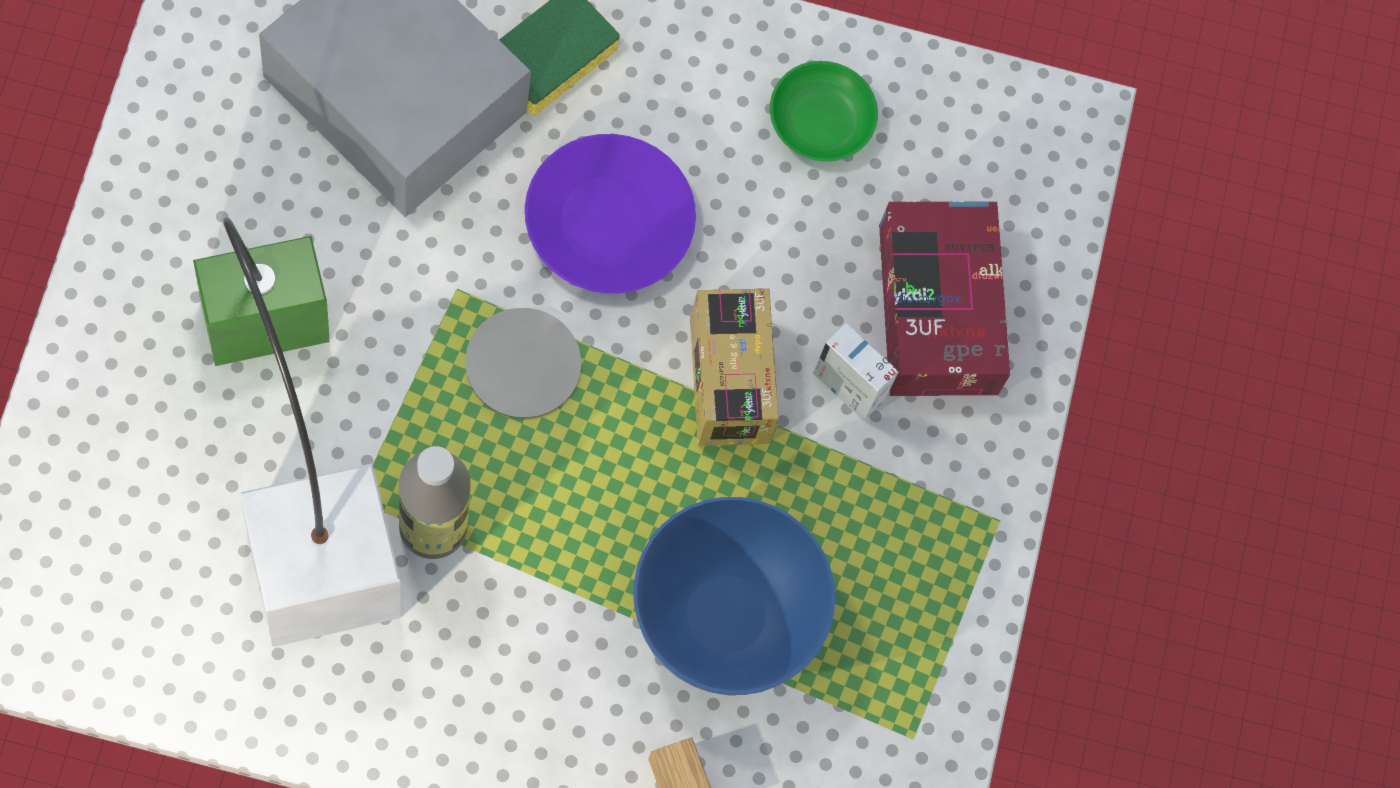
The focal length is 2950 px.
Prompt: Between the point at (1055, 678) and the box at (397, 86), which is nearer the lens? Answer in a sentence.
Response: Of the box at (397, 86) and the point at (1055, 678), the shallower in depth is the box at (397, 86).

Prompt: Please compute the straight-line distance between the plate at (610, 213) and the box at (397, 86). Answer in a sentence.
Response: distance from the plate at (610, 213) to the box at (397, 86) is roughly 23 centimeters

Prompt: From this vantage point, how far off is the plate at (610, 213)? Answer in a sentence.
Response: The picture puts the plate at (610, 213) at a depth of 271 centimeters.

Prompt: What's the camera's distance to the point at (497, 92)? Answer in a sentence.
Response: The depth of the point at (497, 92) is 264 centimeters.

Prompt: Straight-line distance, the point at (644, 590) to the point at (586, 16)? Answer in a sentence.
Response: Between the point at (644, 590) and the point at (586, 16), the distance is 55 centimeters.

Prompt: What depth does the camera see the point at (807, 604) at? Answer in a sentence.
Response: Measured from the camera, the point at (807, 604) is 259 centimeters away.

